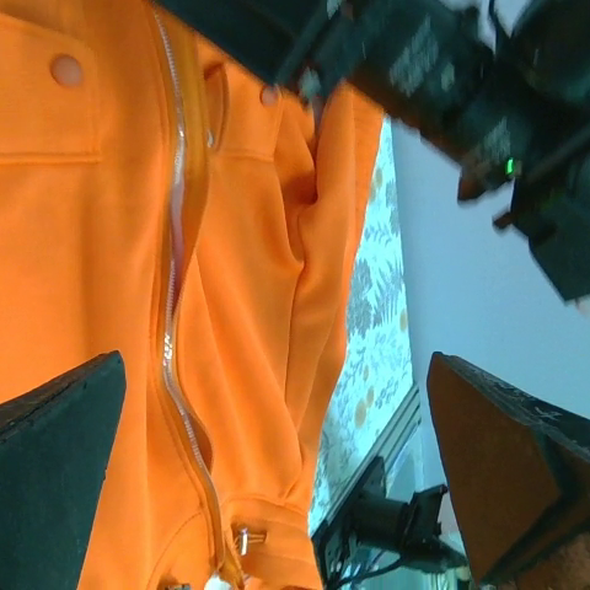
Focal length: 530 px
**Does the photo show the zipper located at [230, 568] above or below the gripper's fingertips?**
In the photo, the zipper located at [230, 568] is below the gripper's fingertips.

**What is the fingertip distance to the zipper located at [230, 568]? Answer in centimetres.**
That's about 33.6 centimetres.

